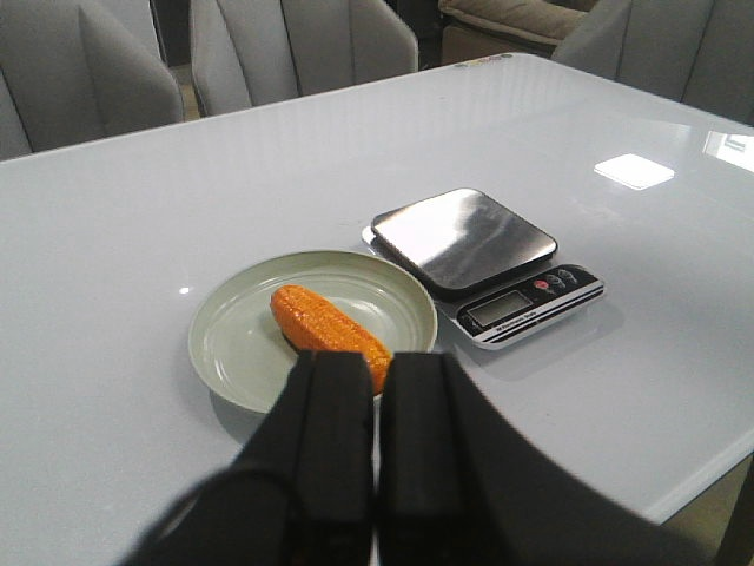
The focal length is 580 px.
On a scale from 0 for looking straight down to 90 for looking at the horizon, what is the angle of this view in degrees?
52 deg
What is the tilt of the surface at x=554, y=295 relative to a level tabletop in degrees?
2 deg
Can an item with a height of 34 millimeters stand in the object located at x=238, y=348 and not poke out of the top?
no
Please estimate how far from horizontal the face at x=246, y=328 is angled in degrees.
6 deg
